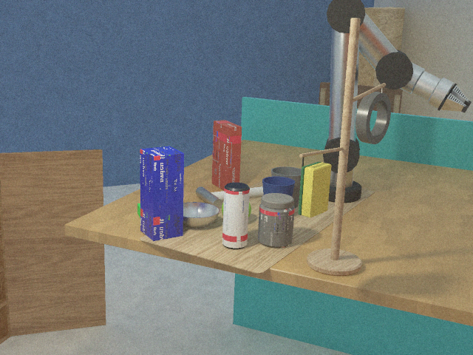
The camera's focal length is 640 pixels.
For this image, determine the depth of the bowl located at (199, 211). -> 5 feet.
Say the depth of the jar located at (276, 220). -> 4 feet.
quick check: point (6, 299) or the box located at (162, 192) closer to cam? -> The box located at (162, 192).
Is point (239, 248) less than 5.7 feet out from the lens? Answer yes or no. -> Yes.
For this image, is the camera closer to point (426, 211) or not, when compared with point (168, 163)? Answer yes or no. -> No.
